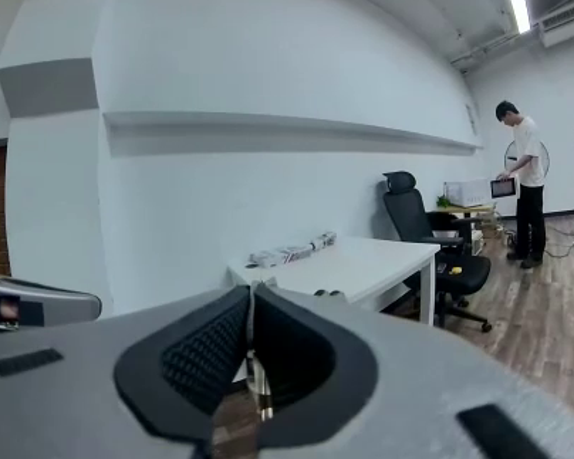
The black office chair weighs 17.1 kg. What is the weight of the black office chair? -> 17.1 kg
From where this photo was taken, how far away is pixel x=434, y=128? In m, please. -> It's 2.03 m away.
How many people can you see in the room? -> One person
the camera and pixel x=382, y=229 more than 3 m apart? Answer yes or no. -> no
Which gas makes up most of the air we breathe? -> Nitrogen
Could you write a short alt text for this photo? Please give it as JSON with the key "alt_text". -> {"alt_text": "Wide-angle view past a gripper of a white-walled room with a white table, a black office chair and a person standing in the background"}
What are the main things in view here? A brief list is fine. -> Gripper, white table, black office chair, standing person, wooden-look floor
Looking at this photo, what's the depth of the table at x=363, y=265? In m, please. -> 0.89 m.
